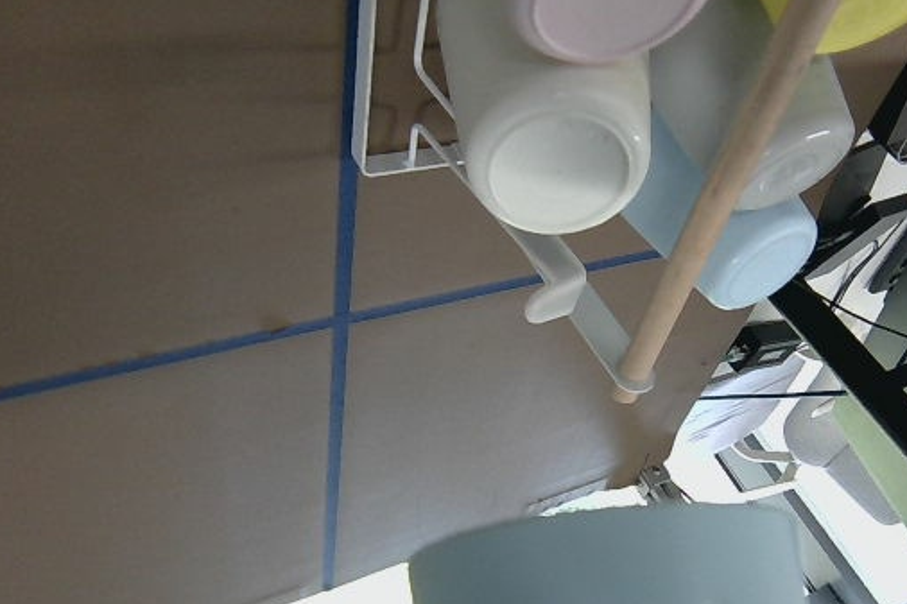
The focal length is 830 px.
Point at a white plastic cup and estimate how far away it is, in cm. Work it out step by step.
Pixel: (551, 131)
Opposite edges: (455, 109), (648, 100)
Size in pixels = sqrt((648 - 455)**2 + (109 - 100)**2) = 193 px
Real size ~ 5.9 cm
Depth = focal length * real size / size in pixels = 830 * 5.9 / 193 = 25.4 cm
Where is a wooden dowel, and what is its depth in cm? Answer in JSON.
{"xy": [746, 151], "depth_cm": 26.5}
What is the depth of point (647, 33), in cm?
22.3
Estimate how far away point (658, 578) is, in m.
0.10
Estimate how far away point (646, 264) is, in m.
0.62
